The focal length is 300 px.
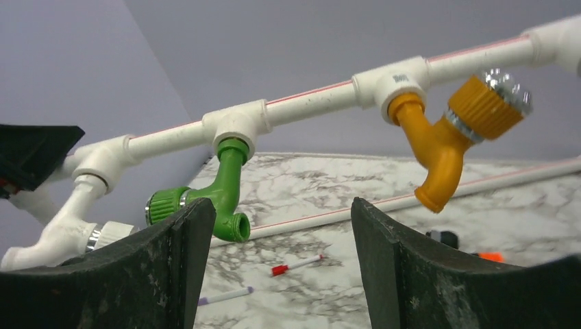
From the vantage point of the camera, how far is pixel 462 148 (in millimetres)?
179

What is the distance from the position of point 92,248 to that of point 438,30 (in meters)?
0.622

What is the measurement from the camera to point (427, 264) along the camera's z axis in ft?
0.222

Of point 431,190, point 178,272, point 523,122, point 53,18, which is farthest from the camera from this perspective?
point 53,18

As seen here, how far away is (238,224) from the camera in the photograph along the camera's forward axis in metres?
0.191

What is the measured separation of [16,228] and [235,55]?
1.986ft

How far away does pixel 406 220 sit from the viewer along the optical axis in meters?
0.612

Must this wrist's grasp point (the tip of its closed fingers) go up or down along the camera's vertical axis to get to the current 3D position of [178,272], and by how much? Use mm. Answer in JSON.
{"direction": "down", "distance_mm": 18}

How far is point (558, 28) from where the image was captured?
23.8cm

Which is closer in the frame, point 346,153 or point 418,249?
point 418,249

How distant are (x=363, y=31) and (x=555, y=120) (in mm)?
412

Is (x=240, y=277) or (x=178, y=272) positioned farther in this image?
(x=240, y=277)

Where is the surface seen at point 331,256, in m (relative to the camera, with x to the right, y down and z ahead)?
(0.077, 0.178, 0.590)

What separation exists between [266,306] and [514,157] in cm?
61.5

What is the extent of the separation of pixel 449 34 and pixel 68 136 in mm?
620

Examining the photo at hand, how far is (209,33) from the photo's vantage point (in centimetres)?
75.3

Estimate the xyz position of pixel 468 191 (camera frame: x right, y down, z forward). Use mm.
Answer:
(362, 52, 607)

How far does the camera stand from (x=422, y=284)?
6.8cm

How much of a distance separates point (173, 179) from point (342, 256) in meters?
0.614

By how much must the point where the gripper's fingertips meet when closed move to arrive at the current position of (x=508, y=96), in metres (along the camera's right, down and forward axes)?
(0.121, -0.056, 0.009)

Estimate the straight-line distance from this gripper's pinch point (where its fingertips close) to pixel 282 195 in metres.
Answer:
0.625

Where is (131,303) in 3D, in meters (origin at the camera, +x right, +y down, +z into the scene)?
(-0.040, 0.034, 0.074)

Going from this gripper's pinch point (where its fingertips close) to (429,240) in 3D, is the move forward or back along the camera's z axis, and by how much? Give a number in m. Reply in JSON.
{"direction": "back", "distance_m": 0.059}

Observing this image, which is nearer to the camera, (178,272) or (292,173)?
(178,272)

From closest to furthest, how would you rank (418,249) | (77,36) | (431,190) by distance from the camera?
(418,249) → (431,190) → (77,36)

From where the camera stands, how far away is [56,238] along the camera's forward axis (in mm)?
232

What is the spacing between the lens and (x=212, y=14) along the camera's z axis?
2.333 ft
